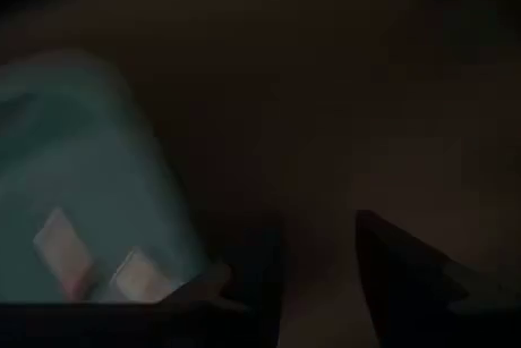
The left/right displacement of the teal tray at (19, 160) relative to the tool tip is 13.8 centimeters to the left.
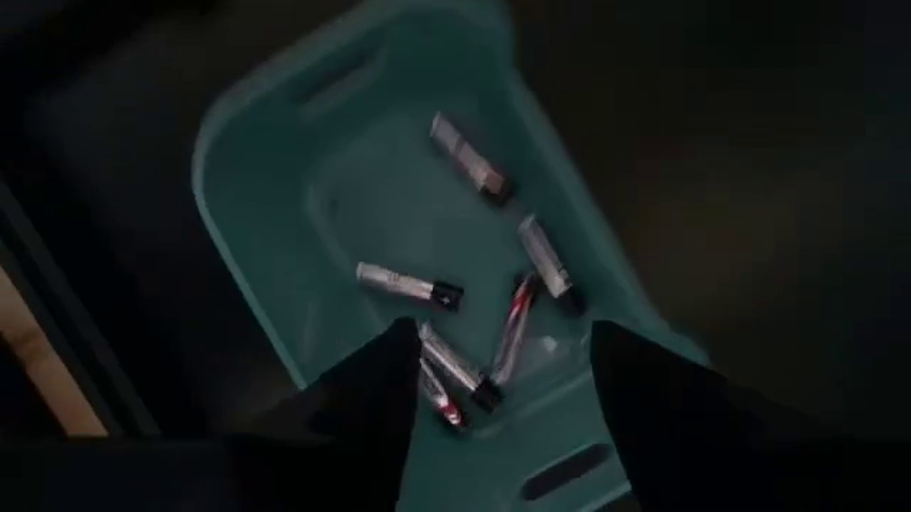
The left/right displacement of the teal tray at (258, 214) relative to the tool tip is 7.7 centimeters to the left.
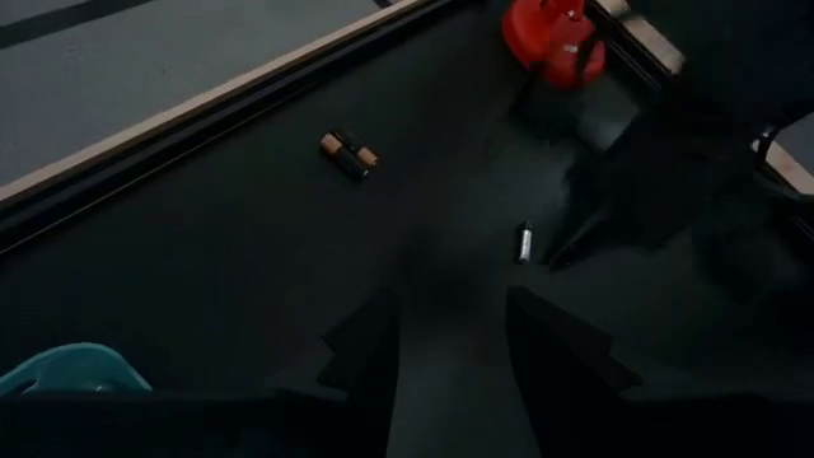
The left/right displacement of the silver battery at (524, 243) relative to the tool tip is 10.2 centimeters to the right.
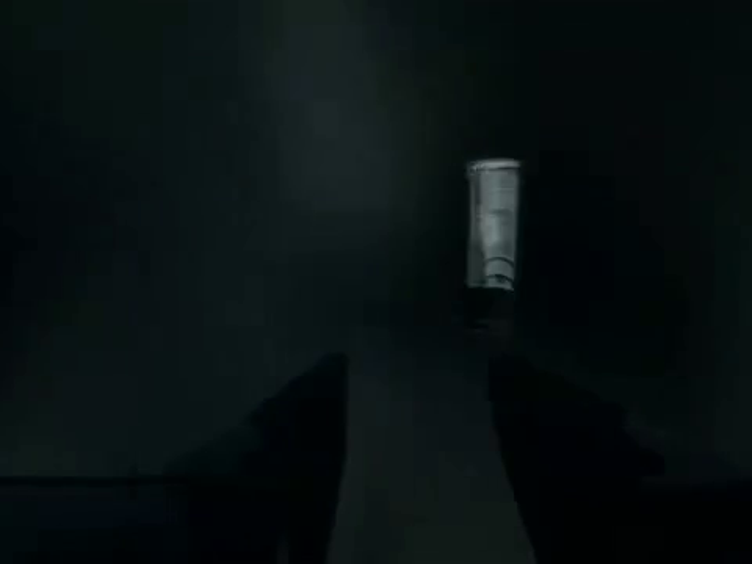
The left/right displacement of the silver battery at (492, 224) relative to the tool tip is 2.0 centimeters to the right.
